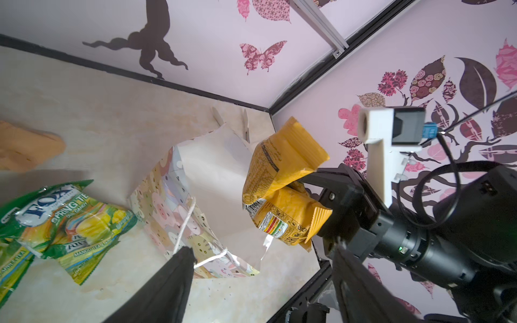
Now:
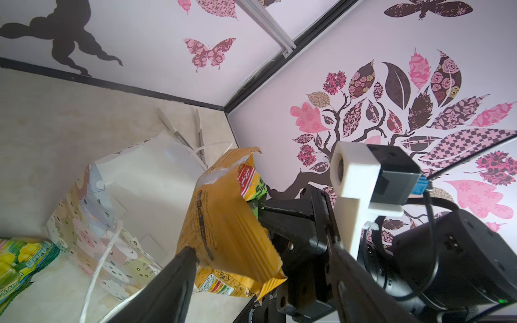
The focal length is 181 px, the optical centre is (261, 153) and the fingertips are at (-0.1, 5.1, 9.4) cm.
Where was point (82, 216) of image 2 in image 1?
[161, 190]
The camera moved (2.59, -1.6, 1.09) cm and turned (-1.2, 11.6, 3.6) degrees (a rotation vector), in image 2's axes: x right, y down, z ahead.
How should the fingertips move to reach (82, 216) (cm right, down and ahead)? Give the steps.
Match in image 1: (161, 190)
Lens distortion: small
Corrected for the turn = (161, 190) rotated by (1.2, -11.6, -3.6) degrees = (110, 200)
Disparity in x = 110 - 82 = 28 px
Pixels from centre = 110 - 261 = -151 px
Depth = (focal length × move right - pixels from centre × move ahead) / disparity = (181 × 2.59 - (-151) × 1.09) / 28 = (468.79 - (-164.59)) / 28 = 633.38 / 28 = 22.6 cm
Right of the camera ≈ -22.4 cm
Down from the camera ≈ 7.3 cm
From the fingertips = (right, down, depth) - fingertips = (-22.4, 7.3, 22.6) - (-0.1, 5.1, 9.4) = (-22.3, 2.2, 13.2) cm
Between the fingers? no
